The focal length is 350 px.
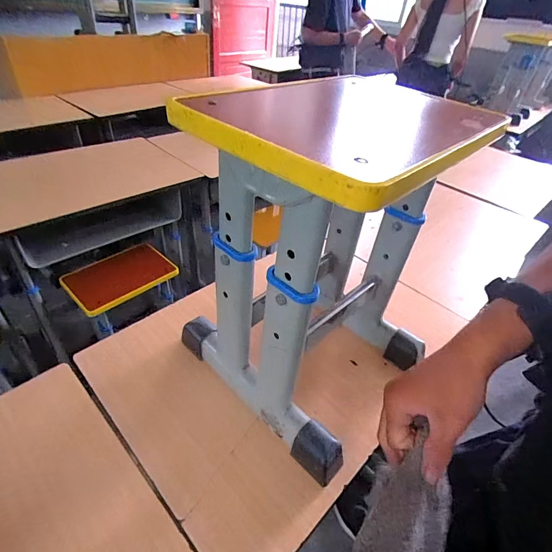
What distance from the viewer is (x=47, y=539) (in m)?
0.403

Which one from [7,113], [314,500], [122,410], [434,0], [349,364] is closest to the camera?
[314,500]

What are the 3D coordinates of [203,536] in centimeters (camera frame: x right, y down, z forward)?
(-8.9, 31.8, 42.3)

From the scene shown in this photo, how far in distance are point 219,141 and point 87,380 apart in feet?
1.519

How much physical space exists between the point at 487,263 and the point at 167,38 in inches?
88.77

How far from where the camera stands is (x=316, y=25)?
2.037 meters

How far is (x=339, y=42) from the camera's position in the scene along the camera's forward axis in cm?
220.0

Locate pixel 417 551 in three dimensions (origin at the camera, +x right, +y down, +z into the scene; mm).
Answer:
(112, 218, 275)

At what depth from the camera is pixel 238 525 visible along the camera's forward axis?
0.436m

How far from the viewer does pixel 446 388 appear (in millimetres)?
306

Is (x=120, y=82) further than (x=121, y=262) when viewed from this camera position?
Yes

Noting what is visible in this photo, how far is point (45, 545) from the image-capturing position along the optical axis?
1.305 feet

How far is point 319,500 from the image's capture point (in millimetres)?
459

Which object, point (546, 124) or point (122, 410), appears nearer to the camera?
point (122, 410)

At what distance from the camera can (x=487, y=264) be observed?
1.410 meters

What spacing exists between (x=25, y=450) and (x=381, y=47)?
252.6 centimetres

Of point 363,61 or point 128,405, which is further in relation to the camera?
point 363,61

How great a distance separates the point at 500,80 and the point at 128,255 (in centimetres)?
210.7

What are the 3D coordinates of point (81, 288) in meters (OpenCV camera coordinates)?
(-0.662, 0.042, 1.185)

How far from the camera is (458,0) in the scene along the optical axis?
5.813ft

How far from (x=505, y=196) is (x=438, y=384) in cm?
143.3

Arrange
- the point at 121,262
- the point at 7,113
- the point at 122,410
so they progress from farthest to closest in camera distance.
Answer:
the point at 7,113 > the point at 121,262 > the point at 122,410

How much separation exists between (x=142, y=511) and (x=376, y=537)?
0.310 m
